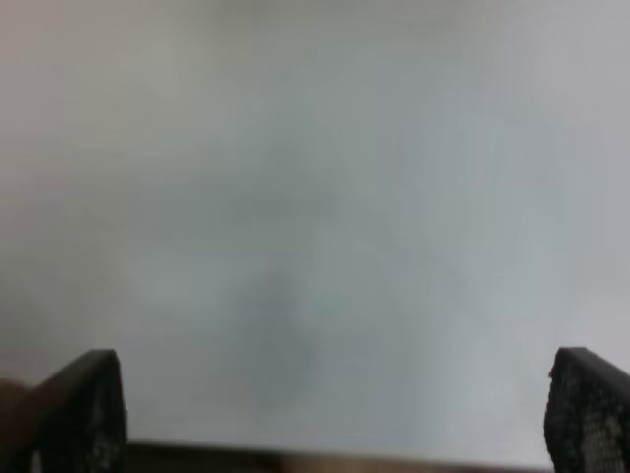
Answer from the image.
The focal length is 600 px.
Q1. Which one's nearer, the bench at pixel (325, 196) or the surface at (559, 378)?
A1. The surface at (559, 378)

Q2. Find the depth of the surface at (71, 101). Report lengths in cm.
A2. 30.7 cm

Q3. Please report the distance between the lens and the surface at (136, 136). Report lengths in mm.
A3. 306 mm

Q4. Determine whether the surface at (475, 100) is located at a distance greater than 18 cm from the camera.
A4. Yep

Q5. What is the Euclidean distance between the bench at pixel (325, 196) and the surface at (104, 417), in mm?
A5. 204 mm

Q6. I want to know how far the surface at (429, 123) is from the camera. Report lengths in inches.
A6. 11.9 in

